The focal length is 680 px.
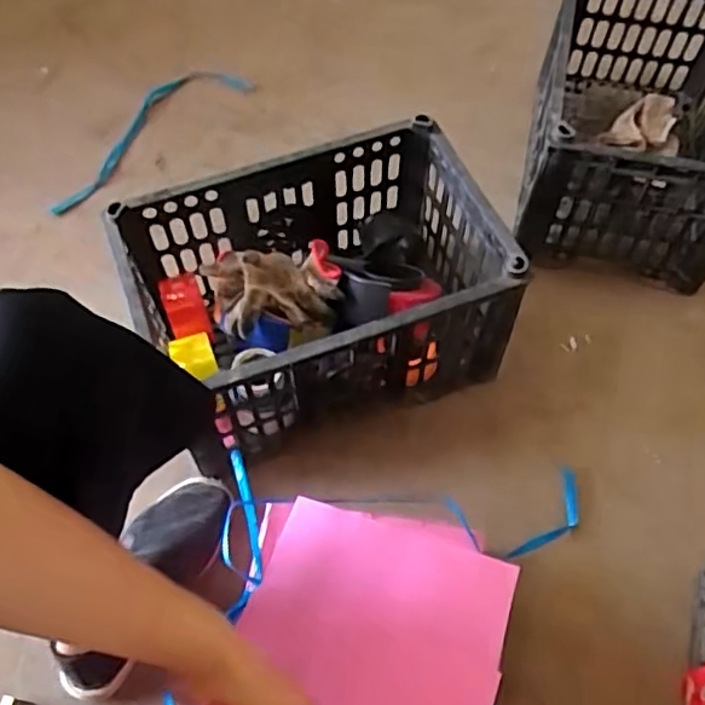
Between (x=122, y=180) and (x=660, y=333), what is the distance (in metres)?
0.839

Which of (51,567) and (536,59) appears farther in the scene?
(536,59)

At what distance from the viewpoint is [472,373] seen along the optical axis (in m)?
0.855

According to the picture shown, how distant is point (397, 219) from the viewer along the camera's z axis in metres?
0.884

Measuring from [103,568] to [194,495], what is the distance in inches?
14.84

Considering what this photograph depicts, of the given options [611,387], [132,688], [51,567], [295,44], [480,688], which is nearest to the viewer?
[51,567]

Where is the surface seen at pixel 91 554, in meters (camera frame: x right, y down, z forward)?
(-0.155, 0.120, 0.397)

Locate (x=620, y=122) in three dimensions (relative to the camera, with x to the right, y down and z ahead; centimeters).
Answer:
(39.8, -34.0, 102.9)

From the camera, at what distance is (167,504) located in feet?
2.490

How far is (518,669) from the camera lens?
719mm

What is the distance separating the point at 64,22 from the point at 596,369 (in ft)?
3.827

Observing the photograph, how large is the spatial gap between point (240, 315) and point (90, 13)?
0.887 meters

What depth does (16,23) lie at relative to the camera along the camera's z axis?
1.352 meters

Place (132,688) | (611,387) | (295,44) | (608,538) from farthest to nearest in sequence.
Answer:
(295,44), (611,387), (608,538), (132,688)

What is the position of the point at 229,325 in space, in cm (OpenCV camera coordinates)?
(-14.7, -3.1, 81.1)

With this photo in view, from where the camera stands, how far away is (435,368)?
2.692 ft

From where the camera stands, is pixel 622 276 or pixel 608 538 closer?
pixel 608 538

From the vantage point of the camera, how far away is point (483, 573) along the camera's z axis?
24.65 inches

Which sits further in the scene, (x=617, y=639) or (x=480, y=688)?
(x=617, y=639)

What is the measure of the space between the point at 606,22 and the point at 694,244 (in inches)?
16.05

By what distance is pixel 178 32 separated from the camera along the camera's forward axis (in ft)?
4.323

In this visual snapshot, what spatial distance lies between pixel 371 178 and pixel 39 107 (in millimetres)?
718

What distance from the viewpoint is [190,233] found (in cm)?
81.6
